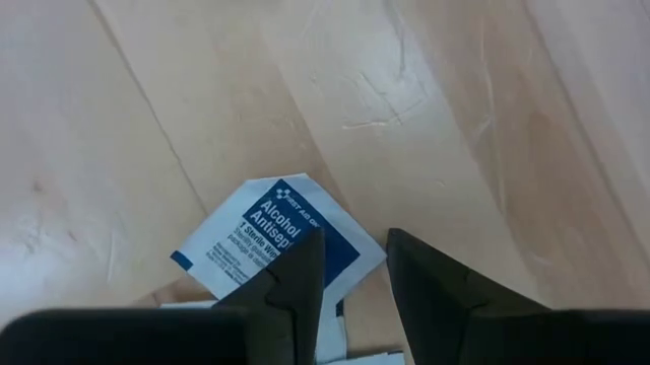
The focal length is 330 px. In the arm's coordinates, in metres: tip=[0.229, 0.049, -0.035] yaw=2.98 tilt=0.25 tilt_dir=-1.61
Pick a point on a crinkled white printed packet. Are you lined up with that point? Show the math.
Crinkled white printed packet: at (269, 214)
Going straight down, the gripper lands at: (357, 239)
Gap right in the picture: about -0.024 m
Gap up in the picture: about 0.013 m
Picture right, in the arm's axes = (cos(yaw), sin(yaw)) = (cos(2.98), sin(2.98)) = (-0.987, 0.161)
Picture up, in the arm's axes = (-sin(yaw), cos(yaw)) = (-0.161, -0.987)
Move = gap right * picture right + gap up * picture up = -0.024 * (-0.987, 0.161) + 0.013 * (-0.161, -0.987) = (0.022, -0.017) m
Target = tip + move = (0.229, 0.049) + (0.022, -0.017) = (0.251, 0.032) m
Distance to move = sqrt(0.022^2 + (-0.017)^2) = 0.028 m
Lined up (within 0.02 m)? 0.028 >= 0.02, so no
